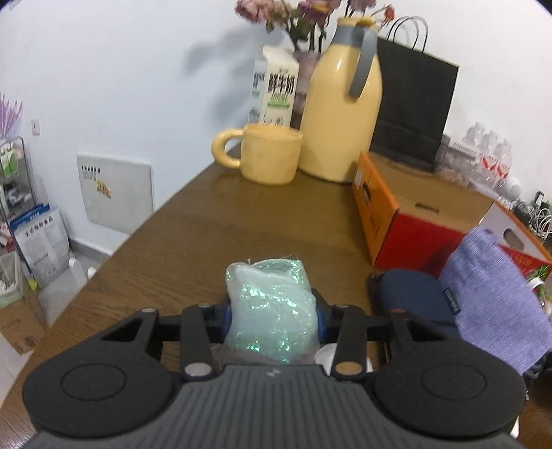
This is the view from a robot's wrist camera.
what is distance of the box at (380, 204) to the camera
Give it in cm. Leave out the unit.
26.9
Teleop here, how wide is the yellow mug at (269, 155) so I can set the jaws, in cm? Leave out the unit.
14.1
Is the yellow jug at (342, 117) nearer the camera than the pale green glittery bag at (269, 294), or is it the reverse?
pale green glittery bag
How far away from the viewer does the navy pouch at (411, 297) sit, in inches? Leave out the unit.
7.3
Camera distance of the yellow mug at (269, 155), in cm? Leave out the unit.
37.3
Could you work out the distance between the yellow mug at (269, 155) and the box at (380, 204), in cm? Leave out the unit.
18.2
